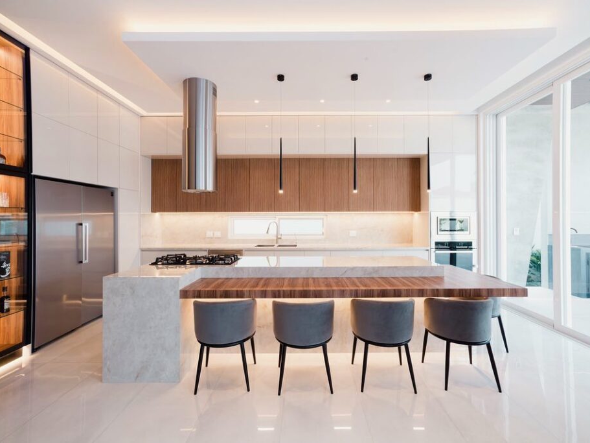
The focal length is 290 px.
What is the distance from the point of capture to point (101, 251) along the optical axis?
382 cm

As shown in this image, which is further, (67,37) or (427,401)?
(67,37)

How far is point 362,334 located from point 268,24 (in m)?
2.75

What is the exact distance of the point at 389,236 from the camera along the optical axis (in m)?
5.31

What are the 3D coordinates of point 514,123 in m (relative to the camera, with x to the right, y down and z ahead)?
(3.22, -1.44, 4.41)

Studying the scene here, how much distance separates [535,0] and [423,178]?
2790 millimetres

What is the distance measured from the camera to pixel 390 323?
2.24m

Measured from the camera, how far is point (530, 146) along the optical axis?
13.6 ft

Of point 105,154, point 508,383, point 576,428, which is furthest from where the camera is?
point 105,154

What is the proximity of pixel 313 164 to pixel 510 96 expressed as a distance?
9.55 ft

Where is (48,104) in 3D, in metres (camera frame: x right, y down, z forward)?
(-2.56, -1.22, 3.00)

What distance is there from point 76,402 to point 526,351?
13.2ft

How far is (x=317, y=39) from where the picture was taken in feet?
8.35

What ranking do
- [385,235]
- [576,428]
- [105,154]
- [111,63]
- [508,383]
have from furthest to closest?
[385,235]
[105,154]
[111,63]
[508,383]
[576,428]

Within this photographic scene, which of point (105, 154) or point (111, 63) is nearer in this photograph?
point (111, 63)

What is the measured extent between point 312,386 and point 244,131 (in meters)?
3.82

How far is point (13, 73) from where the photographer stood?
8.97 ft

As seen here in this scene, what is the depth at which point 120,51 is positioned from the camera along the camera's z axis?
2.87 m

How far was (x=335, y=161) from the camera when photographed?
16.7 ft

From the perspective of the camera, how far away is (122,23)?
97.7 inches

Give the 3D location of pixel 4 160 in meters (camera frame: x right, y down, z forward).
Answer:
(-2.64, -0.55, 2.61)

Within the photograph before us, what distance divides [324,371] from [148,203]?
3.98 metres

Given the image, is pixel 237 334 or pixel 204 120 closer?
pixel 237 334
